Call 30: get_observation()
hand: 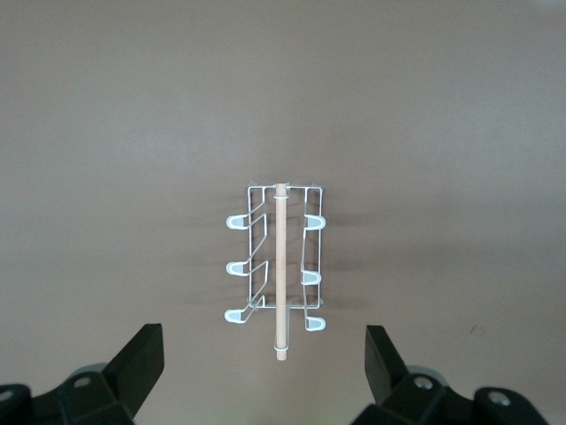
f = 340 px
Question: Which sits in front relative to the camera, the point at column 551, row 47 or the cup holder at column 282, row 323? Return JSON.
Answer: {"result": "cup holder at column 282, row 323"}

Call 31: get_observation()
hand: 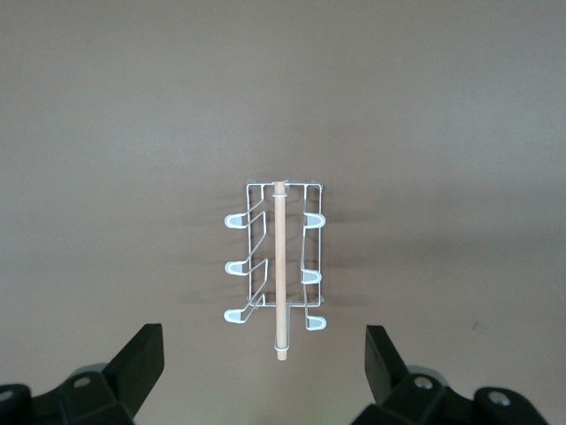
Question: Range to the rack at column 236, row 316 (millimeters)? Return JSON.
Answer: {"result_mm": 494}

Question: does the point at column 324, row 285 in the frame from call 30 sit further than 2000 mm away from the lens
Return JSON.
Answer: {"result": false}

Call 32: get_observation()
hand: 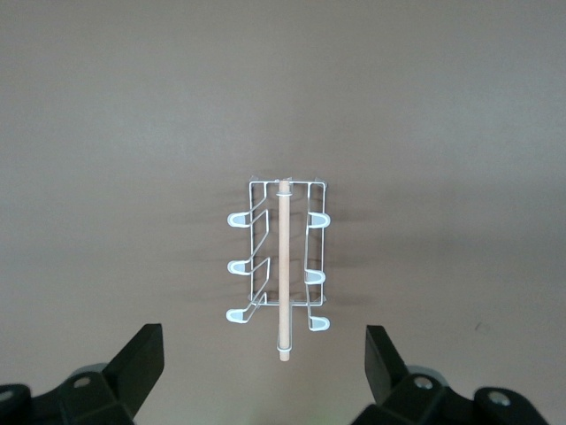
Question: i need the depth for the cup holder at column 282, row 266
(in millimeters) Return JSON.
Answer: {"result_mm": 452}

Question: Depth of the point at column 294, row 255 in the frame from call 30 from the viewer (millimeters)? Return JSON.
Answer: {"result_mm": 641}

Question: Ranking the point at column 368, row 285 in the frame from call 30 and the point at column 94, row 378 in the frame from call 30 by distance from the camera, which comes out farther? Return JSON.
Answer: {"result": "point at column 368, row 285 in the frame from call 30"}

